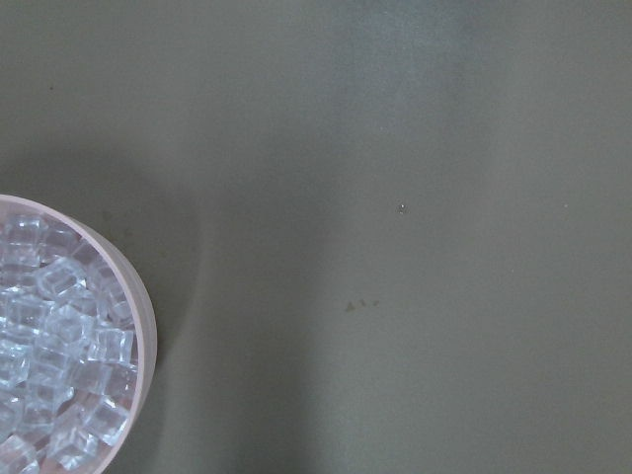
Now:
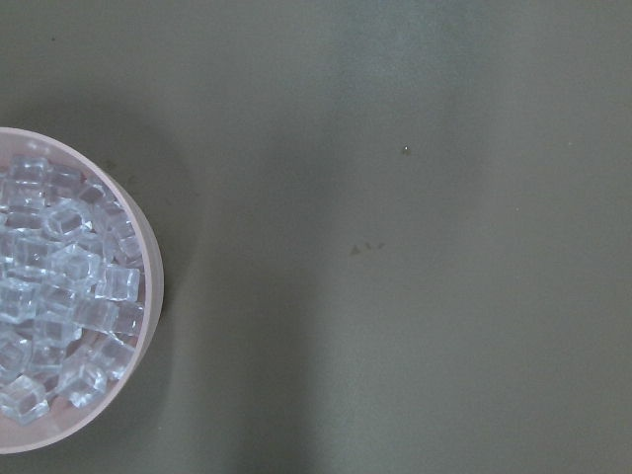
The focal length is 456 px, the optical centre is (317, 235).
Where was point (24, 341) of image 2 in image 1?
[15, 399]
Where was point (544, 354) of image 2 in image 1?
[537, 415]
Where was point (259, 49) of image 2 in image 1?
[257, 104]
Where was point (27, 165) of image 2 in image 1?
[22, 224]
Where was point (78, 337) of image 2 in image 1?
[70, 396]
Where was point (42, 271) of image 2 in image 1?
[35, 331]
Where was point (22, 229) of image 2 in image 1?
[15, 288]
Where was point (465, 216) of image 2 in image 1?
[460, 276]
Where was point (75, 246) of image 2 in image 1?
[69, 307]
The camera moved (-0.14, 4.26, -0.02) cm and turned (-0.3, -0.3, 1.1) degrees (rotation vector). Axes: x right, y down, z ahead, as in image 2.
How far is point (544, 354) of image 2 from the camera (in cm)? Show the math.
In image 1: (537, 415)
Lens distortion: small
With the camera's turn undone = (537, 415) rotated by (0.3, 0.3, -1.1) degrees = (543, 408)
Shift in y = 408 − 354 = 54 px
Pixels from centre = 408 − 235 = 173 px
Depth = (focal length × move down − pixels from centre × move ahead) / shift = (456 × 4.26 − 173 × (-0.02)) / 54 = (1942.56 − (-3.46)) / 54 = 1946.02 / 54 = 36.0 cm
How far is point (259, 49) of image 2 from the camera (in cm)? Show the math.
In image 1: (257, 104)
Lens distortion: small
With the camera's turn undone = (257, 104) rotated by (0.3, 0.3, -1.1) degrees = (257, 103)
Shift in y = 103 − 49 = 54 px
Pixels from centre = 103 − 235 = -132 px
Depth = (focal length × move down − pixels from centre × move ahead) / shift = (456 × 4.26 − (-132) × (-0.02)) / 54 = (1942.56 − 2.64) / 54 = 1939.92 / 54 = 35.9 cm
